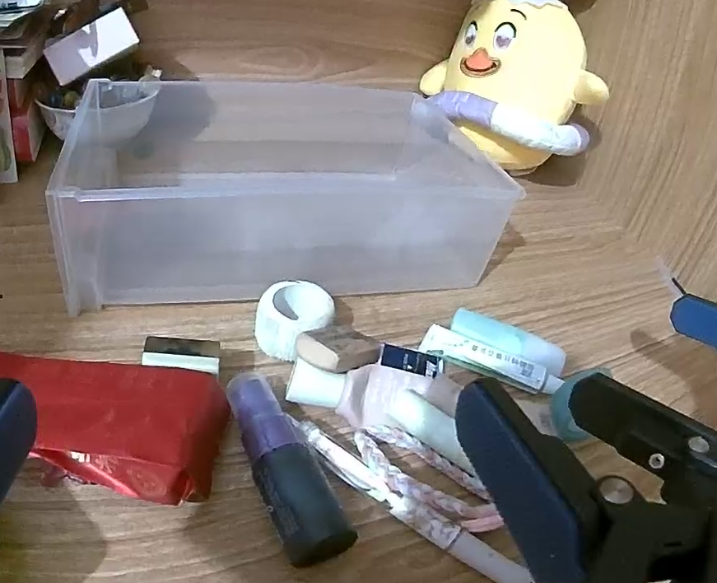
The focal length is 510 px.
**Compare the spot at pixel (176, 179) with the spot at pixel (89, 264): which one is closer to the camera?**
spot at pixel (89, 264)

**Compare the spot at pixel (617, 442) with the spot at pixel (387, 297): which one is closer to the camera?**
spot at pixel (617, 442)

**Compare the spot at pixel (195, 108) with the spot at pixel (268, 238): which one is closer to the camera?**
spot at pixel (268, 238)

